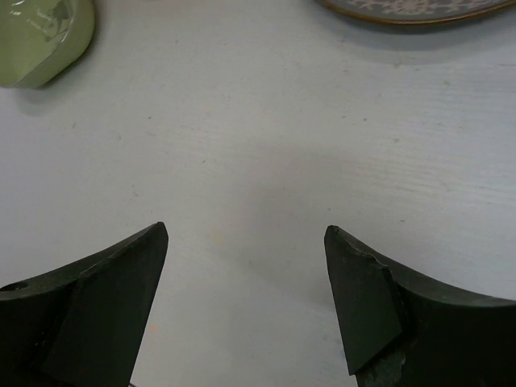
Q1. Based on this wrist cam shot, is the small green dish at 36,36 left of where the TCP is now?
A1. Yes

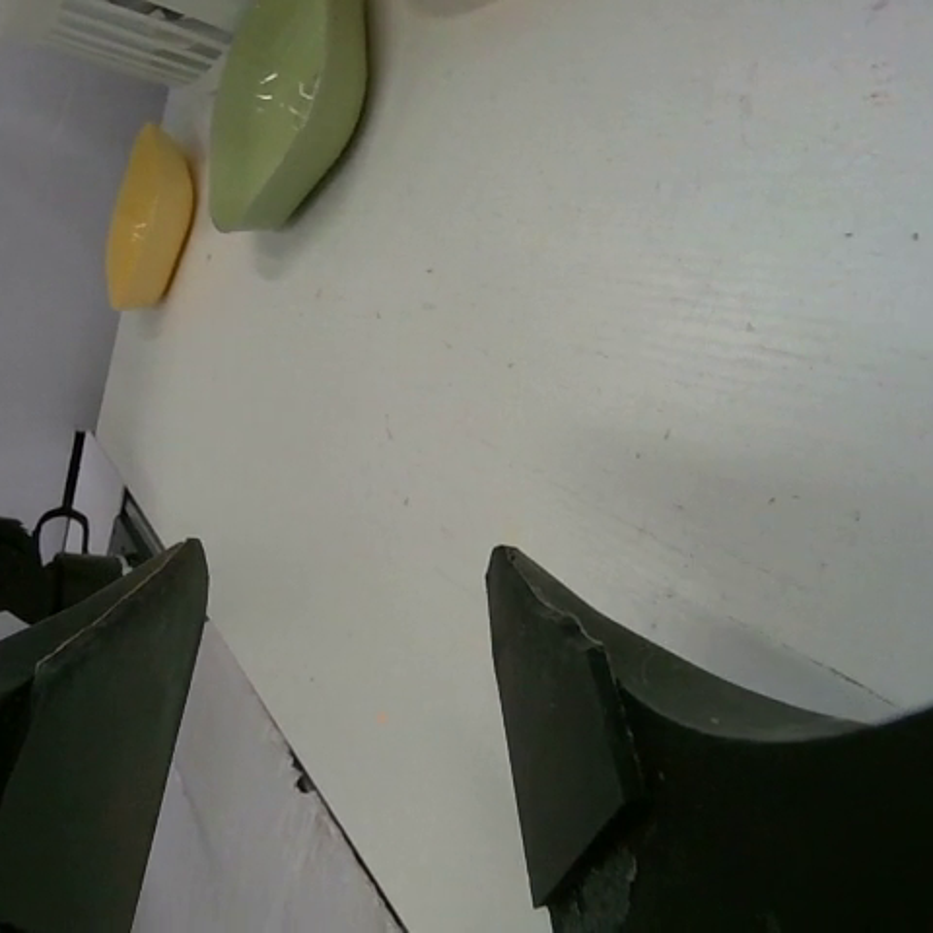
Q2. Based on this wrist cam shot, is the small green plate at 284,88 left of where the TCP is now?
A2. Yes

